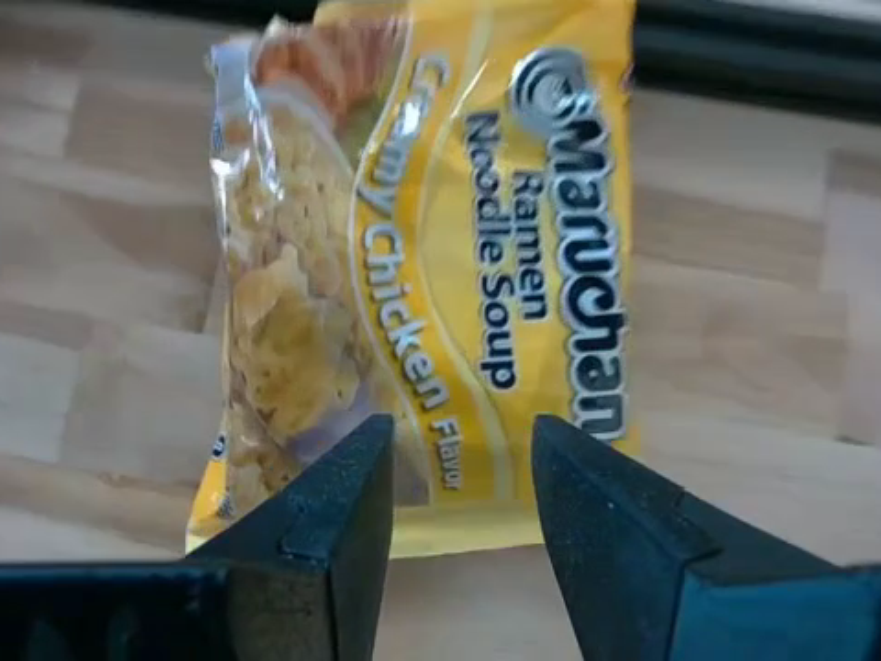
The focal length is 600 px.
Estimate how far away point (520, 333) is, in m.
0.132
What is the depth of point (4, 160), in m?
0.186
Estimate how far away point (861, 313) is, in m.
0.175
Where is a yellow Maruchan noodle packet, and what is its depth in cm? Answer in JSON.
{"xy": [419, 162], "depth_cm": 13.2}
